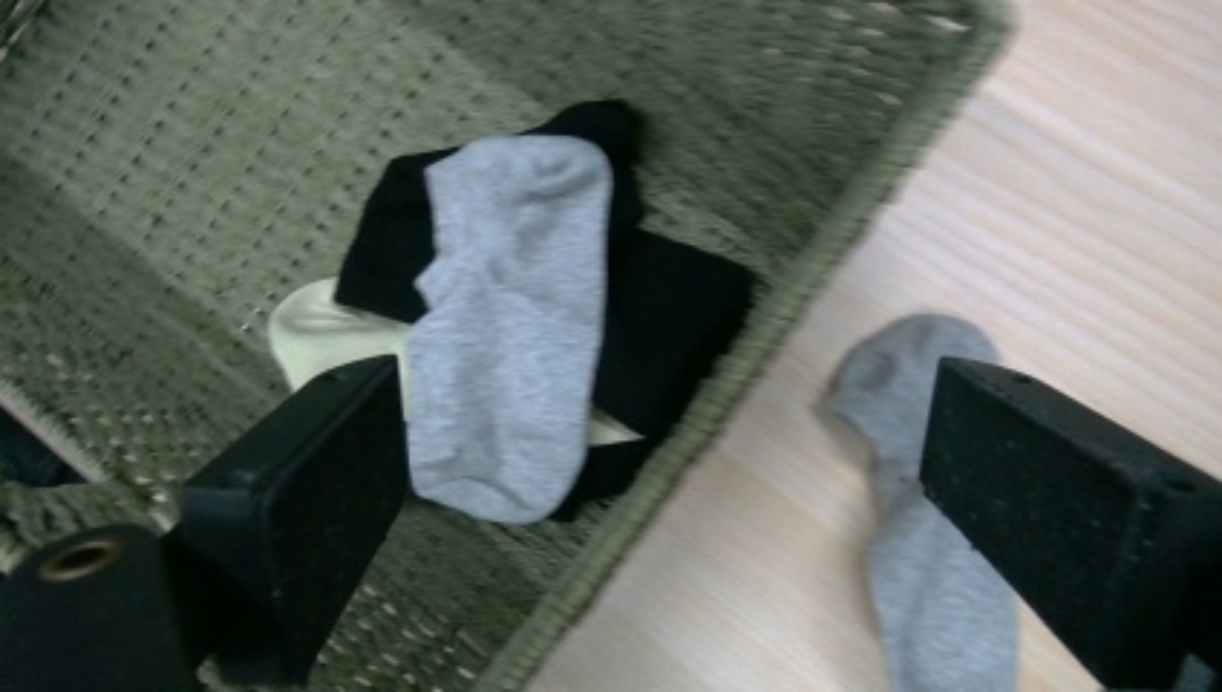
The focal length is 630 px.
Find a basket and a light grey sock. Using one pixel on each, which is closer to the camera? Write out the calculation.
Basket: pixel (208, 122), depth ≈ 29.7 cm
Light grey sock: pixel (505, 338), depth ≈ 23.1 cm
Depths: 23.1 < 29.7
Closer to the camera: light grey sock
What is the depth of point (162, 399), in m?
0.28
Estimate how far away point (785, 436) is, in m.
0.26
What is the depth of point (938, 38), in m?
0.15
